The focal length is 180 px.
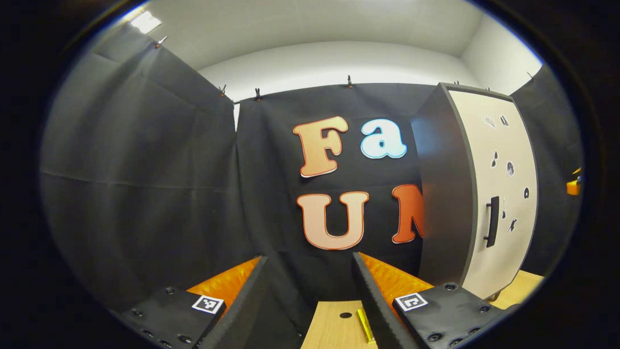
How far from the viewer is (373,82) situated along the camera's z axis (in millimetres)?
963

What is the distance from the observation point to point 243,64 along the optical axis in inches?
73.51

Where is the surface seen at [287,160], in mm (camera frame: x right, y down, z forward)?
(-115, -83, 920)

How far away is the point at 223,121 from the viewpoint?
84.1 centimetres

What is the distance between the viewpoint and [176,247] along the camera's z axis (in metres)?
0.401

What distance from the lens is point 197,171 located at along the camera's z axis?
59.6cm

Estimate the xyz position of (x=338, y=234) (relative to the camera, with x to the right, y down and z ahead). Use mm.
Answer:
(138, 327, 817)

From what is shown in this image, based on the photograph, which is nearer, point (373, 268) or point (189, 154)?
point (373, 268)

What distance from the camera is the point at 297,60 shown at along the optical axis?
1.685 metres

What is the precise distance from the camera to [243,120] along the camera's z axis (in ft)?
3.244

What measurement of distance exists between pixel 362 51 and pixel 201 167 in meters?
2.095

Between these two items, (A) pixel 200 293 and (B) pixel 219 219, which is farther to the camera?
(B) pixel 219 219

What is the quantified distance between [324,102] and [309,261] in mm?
994

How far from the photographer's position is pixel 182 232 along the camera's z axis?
0.450 metres

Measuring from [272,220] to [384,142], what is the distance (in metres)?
0.731

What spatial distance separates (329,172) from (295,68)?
60.12 inches

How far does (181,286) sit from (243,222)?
1.672 feet

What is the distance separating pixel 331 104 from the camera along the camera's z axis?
954 mm

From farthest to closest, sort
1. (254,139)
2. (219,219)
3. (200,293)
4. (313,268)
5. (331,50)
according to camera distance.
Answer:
(331,50) > (254,139) > (313,268) > (219,219) > (200,293)

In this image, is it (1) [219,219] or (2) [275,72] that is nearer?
(1) [219,219]

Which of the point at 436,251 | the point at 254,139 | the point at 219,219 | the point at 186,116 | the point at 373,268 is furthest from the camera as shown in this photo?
the point at 254,139

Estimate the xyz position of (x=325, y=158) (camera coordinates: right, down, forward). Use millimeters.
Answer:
(77, -92, 883)

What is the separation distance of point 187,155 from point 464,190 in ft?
2.883
